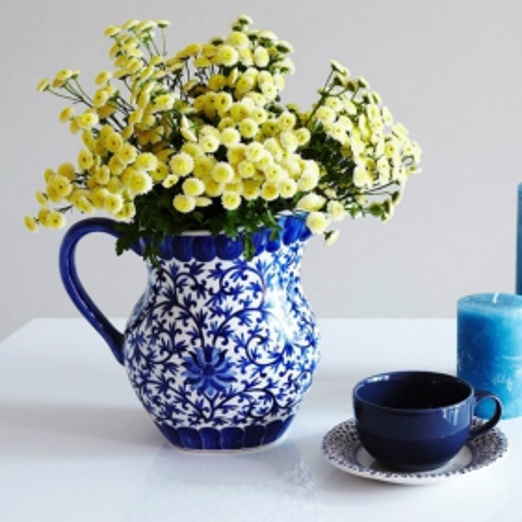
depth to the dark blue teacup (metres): 1.4
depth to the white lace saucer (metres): 1.4
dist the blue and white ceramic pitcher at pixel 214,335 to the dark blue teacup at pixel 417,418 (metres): 0.2
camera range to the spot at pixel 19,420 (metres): 1.6
